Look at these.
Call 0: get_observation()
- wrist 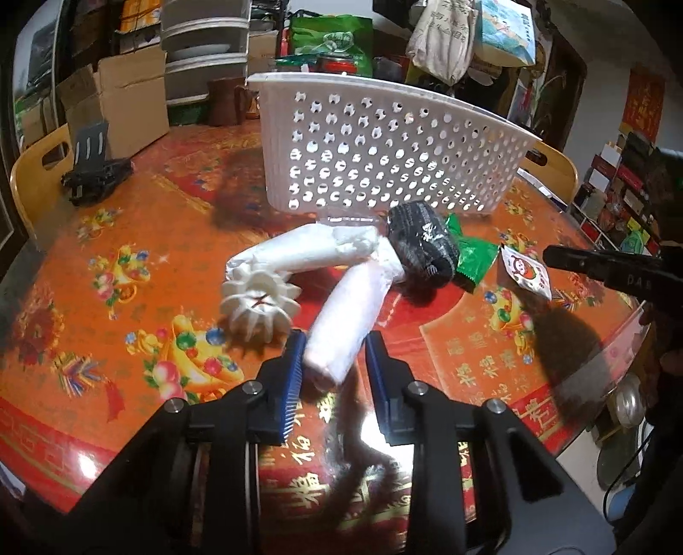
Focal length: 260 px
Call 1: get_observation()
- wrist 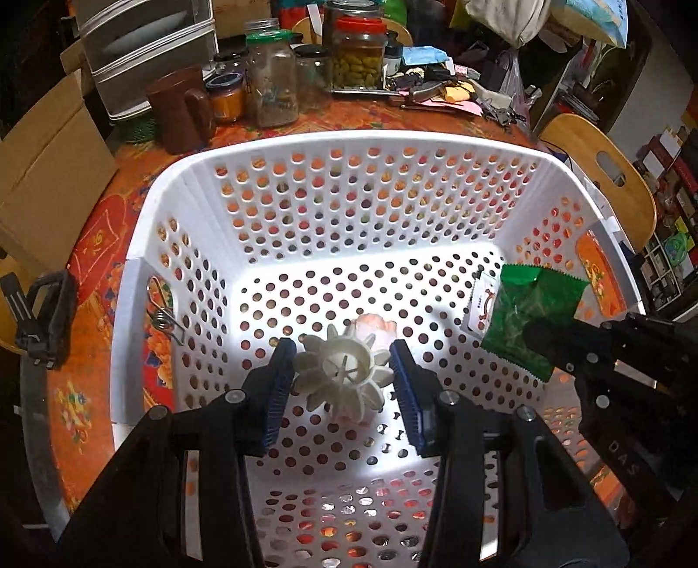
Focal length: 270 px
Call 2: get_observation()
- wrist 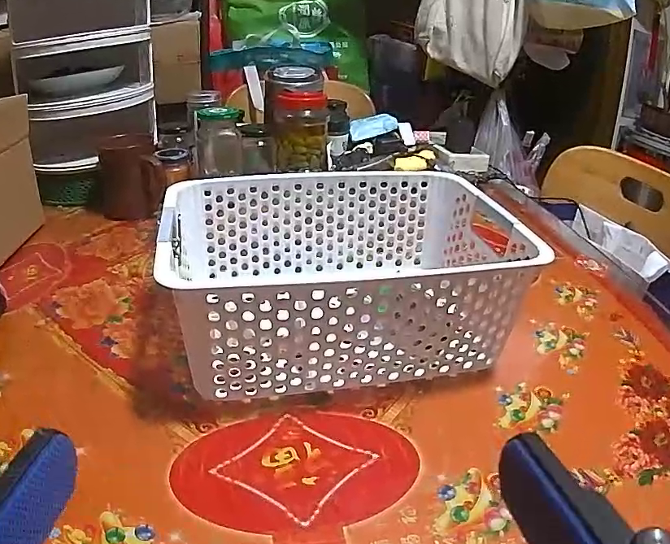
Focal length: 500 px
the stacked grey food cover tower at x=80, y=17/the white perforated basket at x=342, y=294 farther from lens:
The stacked grey food cover tower
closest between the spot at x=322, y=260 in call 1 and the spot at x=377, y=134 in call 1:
The spot at x=377, y=134 in call 1
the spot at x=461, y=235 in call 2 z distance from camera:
52 cm
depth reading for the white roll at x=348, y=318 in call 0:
12 cm
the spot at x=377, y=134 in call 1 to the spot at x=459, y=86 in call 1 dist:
43 cm
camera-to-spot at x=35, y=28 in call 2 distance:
58 cm
